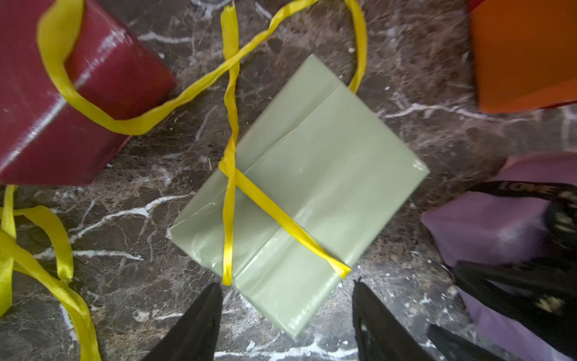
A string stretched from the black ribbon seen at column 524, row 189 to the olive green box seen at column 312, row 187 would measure 19.8 centimetres.
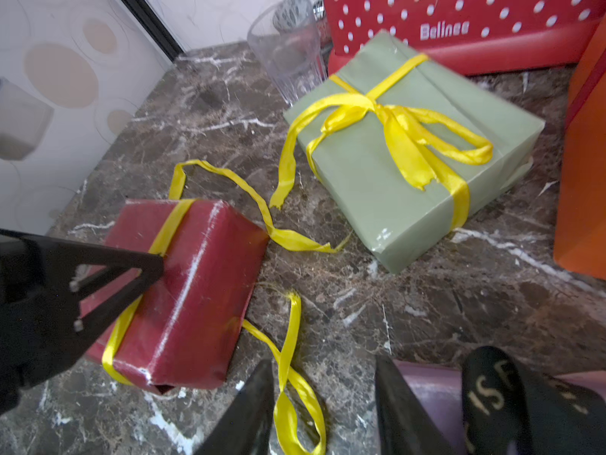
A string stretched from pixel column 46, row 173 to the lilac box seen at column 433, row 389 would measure 71.8 centimetres.
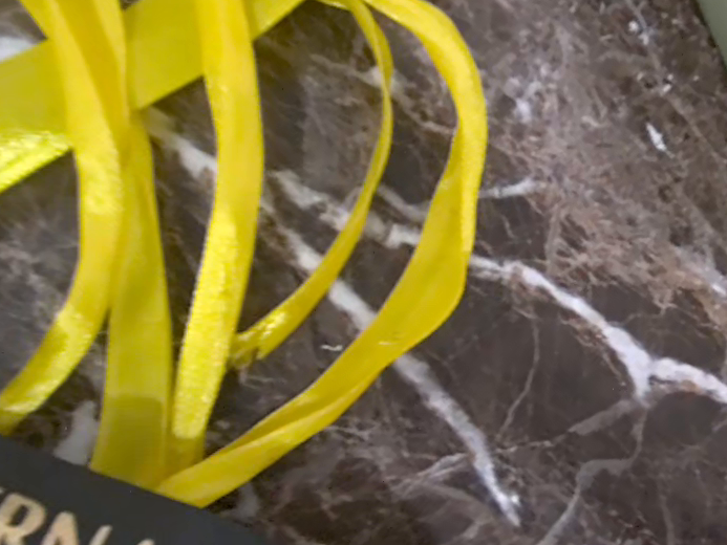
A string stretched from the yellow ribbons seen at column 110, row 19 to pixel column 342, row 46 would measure 4.5 centimetres.
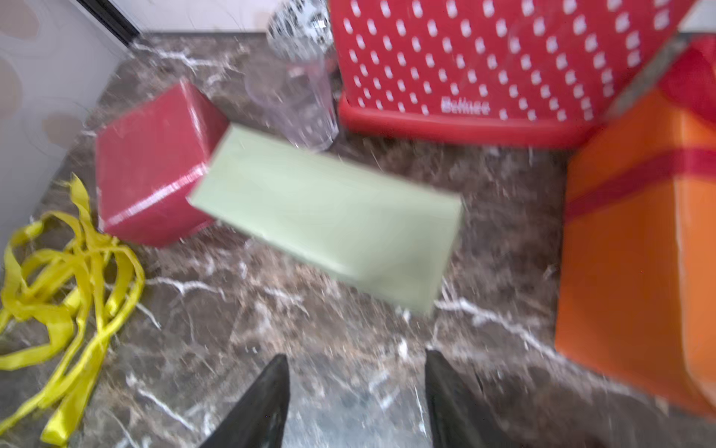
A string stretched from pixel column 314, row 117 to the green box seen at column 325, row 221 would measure 15.9 centimetres.
